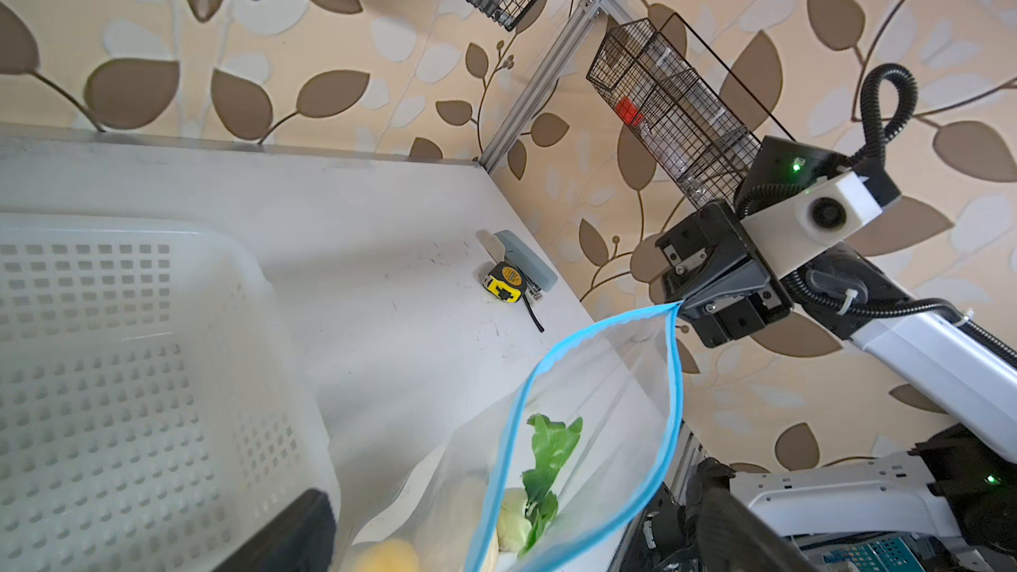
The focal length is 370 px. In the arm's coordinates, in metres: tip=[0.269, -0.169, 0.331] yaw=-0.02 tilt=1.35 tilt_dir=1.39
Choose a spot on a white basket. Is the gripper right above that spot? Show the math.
White basket: at (156, 439)
Where the gripper would land: below the image
Error right in the image ≈ -0.132 m
Error up in the image ≈ 0.117 m
Image right, in the arm's axes = (cos(yaw), sin(yaw)) = (cos(-0.02), sin(-0.02)) = (1.000, -0.020)
Image up, in the arm's axes = (-sin(yaw), cos(yaw)) = (0.020, 1.000)
Move = error right × image right + error up × image up = -0.132 × (1.000, -0.020) + 0.117 × (0.020, 1.000) = (-0.130, 0.120) m
Target = tip + move = (0.269, -0.169) + (-0.130, 0.120) = (0.139, -0.049) m
Length of the move = √((-0.130)² + 0.120²) = 0.177 m
Lined up (within 0.02 m)? 0.177 ≥ 0.02, so no
